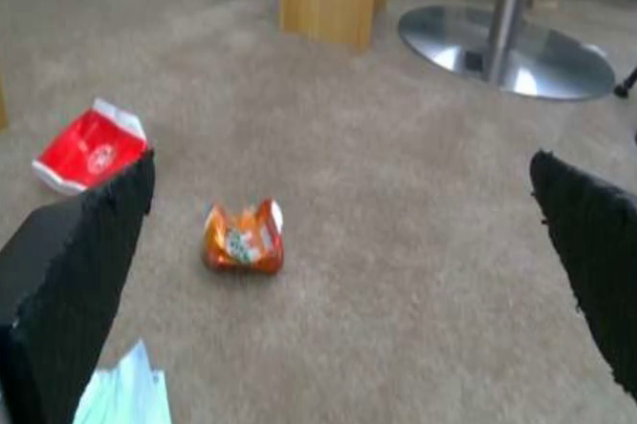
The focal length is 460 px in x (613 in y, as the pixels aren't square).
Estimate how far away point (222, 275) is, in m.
0.539
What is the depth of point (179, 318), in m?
0.488
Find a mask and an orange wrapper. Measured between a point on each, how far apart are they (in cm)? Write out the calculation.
Mask: pixel (105, 421), depth ≈ 38.9 cm
Orange wrapper: pixel (244, 237), depth ≈ 56.1 cm
Difference across the image ≈ 13.6 cm
Depth difference = 56.1 − 38.9 = 17.2 cm
Straight-line distance = √(difference across the image² + depth difference²) = √(13.6² + 17.2²) = 21.9 cm
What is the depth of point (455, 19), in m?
1.333
